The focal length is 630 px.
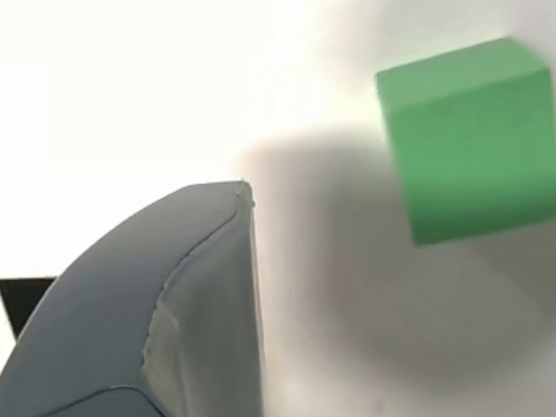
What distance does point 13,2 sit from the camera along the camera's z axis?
19.1cm

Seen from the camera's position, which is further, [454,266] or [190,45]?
[454,266]

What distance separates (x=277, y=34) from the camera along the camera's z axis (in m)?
0.190

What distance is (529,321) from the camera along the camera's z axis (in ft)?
0.745

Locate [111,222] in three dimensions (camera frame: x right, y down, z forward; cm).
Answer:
(-6.0, 0.5, 22.1)

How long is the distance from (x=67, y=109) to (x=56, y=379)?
147 millimetres

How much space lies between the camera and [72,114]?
205 millimetres

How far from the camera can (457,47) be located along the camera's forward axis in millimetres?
188

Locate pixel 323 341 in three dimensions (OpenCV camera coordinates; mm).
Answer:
(17, 51, 237)

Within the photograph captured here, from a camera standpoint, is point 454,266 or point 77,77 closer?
point 77,77

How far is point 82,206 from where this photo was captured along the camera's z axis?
21.9cm

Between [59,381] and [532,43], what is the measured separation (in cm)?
16.6

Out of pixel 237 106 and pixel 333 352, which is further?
pixel 333 352

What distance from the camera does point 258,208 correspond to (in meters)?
0.216

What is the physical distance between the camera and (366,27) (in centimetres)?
18.8

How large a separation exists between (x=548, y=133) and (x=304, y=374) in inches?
5.26

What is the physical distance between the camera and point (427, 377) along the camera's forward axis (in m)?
0.241

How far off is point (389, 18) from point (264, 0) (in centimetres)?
3.7

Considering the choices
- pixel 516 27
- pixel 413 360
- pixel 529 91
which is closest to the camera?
pixel 529 91

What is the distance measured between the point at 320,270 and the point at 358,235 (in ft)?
0.064

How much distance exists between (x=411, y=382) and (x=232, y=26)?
0.487 feet

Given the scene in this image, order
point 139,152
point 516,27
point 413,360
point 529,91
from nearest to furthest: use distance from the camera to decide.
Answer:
point 529,91 → point 516,27 → point 139,152 → point 413,360

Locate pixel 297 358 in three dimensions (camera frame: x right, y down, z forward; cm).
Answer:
(0.8, 5.9, 24.1)
